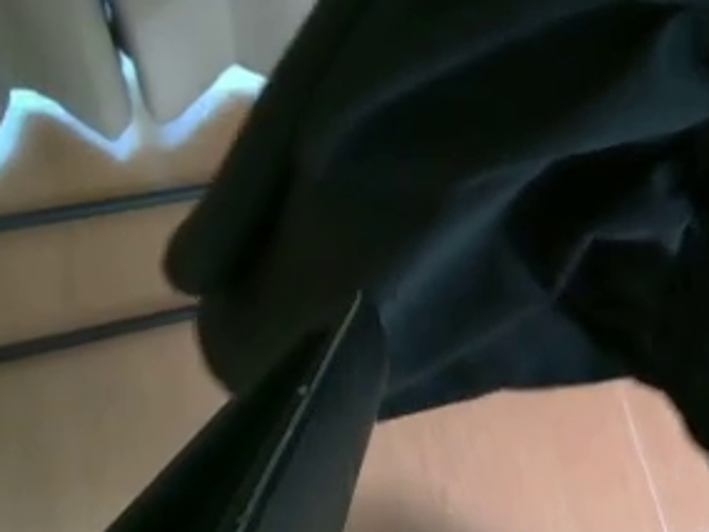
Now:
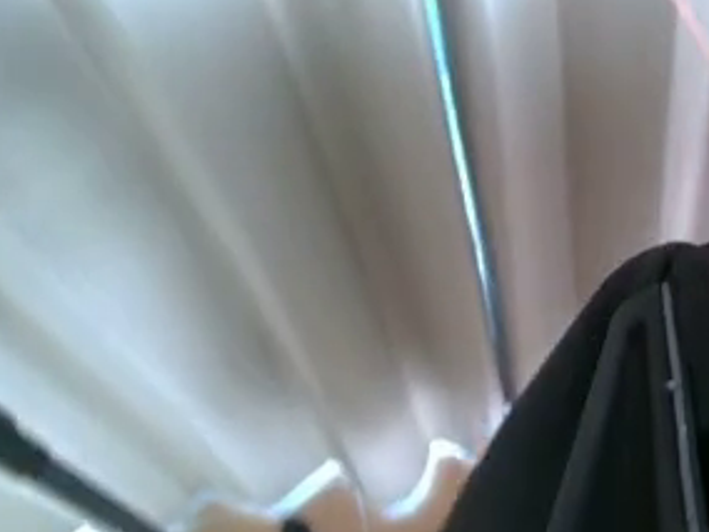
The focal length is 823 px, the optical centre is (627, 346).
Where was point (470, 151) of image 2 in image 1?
out of view
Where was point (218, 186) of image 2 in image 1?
out of view
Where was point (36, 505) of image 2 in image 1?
out of view
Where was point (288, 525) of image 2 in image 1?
out of view
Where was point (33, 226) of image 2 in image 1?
out of view
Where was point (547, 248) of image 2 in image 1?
out of view
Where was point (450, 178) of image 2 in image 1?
out of view
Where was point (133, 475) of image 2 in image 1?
out of view
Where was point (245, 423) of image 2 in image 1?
out of view
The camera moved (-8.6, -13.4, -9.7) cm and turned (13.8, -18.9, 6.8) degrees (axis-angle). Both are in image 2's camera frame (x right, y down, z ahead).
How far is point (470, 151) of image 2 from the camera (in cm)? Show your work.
Match in image 1: out of view, so can't triangulate
Depth ≈ 72.2 cm
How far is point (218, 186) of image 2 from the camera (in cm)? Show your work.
Match in image 1: out of view, so can't triangulate
Depth ≈ 65.7 cm
